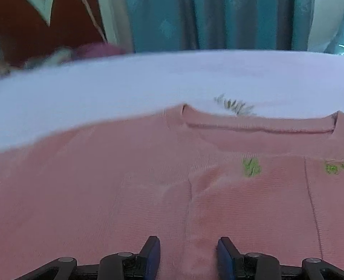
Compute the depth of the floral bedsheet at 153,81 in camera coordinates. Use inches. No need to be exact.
14 in

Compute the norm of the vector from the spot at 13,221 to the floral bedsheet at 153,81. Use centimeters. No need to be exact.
25 cm

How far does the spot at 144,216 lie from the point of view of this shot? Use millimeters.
185 mm

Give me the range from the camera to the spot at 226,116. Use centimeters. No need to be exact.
27 cm

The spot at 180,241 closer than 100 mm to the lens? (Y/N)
N

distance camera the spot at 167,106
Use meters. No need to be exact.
0.31 m

